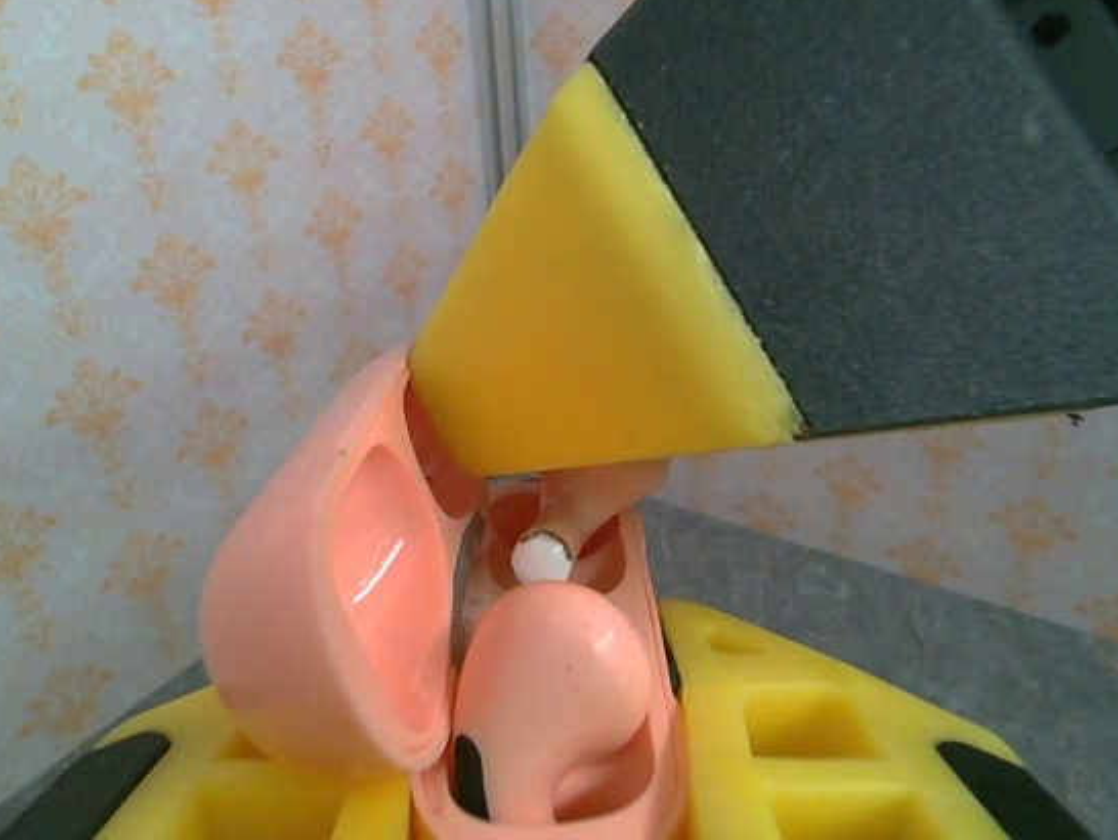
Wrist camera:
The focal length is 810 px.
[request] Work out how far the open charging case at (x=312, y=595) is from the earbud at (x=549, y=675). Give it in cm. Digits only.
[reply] 1.9
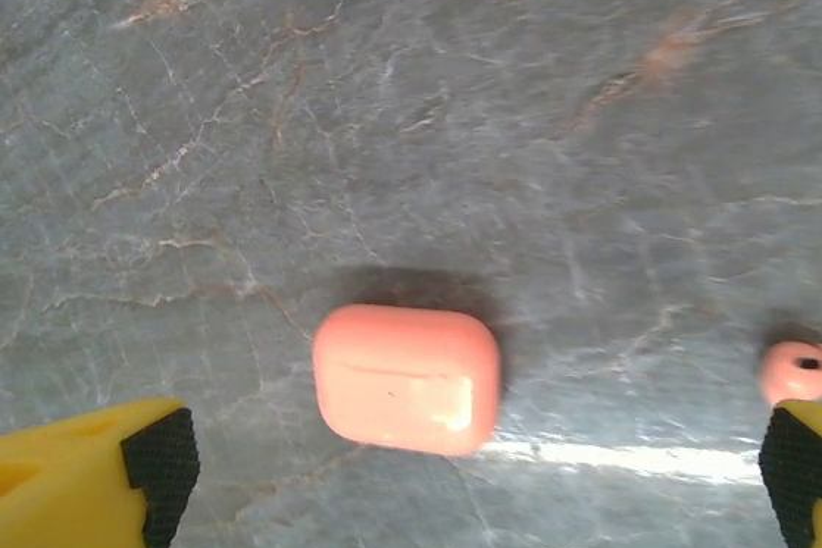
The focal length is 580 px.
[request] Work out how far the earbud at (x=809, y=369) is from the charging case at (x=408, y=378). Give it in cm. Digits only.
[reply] 10.9
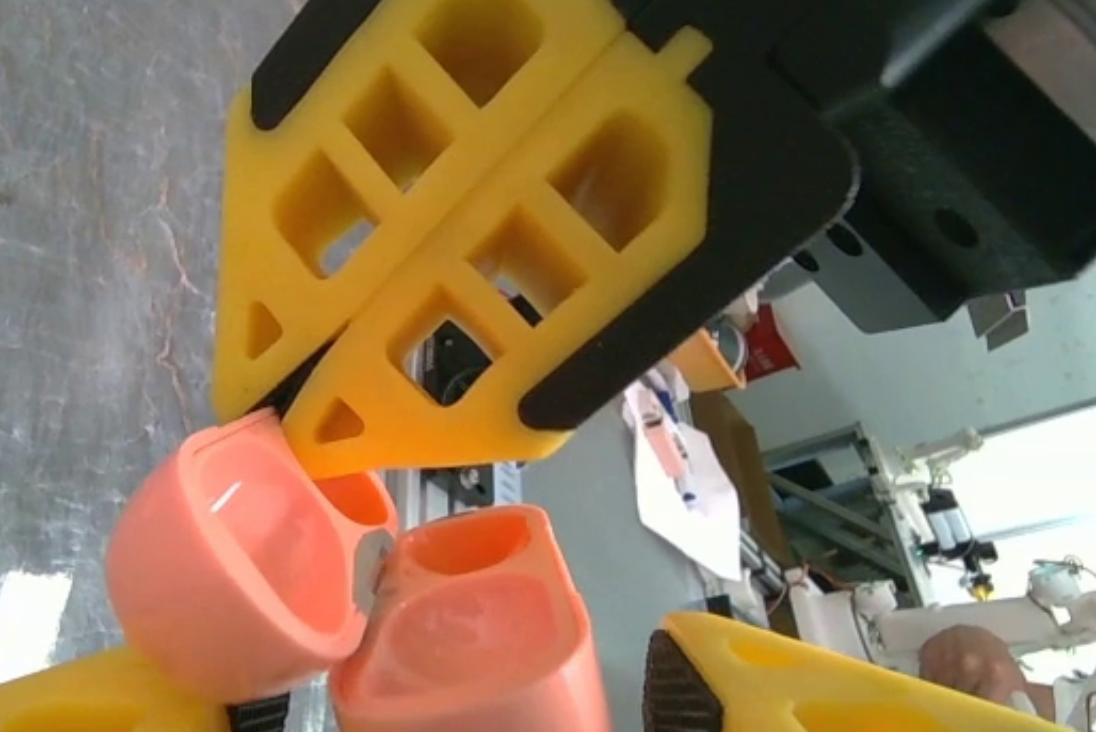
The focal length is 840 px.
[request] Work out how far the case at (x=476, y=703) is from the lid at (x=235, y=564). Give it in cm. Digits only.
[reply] 2.0
